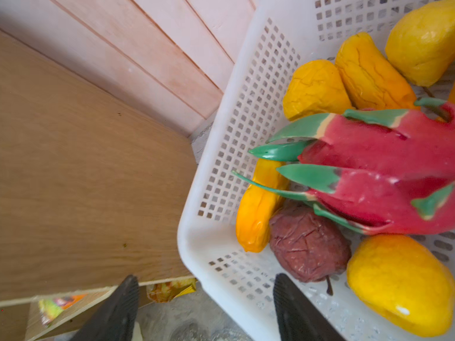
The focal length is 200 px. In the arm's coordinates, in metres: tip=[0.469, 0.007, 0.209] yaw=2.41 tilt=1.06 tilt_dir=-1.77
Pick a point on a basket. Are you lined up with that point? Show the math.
Basket: at (299, 31)
Spot straight below the gripper: (294, 271)
Error right in the image ≈ 0.047 m
Error up in the image ≈ 0.290 m
Image right, in the arm's axes = (cos(yaw), sin(yaw)) = (cos(2.41), sin(2.41)) = (-0.744, 0.668)
Image up, in the arm's axes = (-sin(yaw), cos(yaw)) = (-0.668, -0.744)
Move = error right × image right + error up × image up = 0.047 × (-0.744, 0.668) + 0.290 × (-0.668, -0.744) = (-0.229, -0.184) m
Goal = tip + move = (0.469, 0.007) + (-0.229, -0.184) = (0.240, -0.177) m
Length of the move = √((-0.229)² + (-0.184)²) = 0.294 m
Lined up (within 0.02 m)? 0.294 ≥ 0.02, so no
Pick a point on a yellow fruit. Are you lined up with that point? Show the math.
Yellow fruit: at (403, 283)
Spot straight below the gripper: (294, 271)
Error right in the image ≈ 0.072 m
Error up in the image ≈ -0.004 m
Image right, in the arm's axes = (cos(yaw), sin(yaw)) = (cos(2.41), sin(2.41)) = (-0.744, 0.668)
Image up, in the arm's axes = (-sin(yaw), cos(yaw)) = (-0.668, -0.744)
Move = error right × image right + error up × image up = 0.072 × (-0.744, 0.668) + (-0.004) × (-0.668, -0.744) = (-0.051, 0.051) m
Goal = tip + move = (0.469, 0.007) + (-0.051, 0.051) = (0.418, 0.058) m
Length of the move = √((-0.051)² + 0.051²) = 0.072 m
Lined up (within 0.02 m)? 0.072 ≥ 0.02, so no
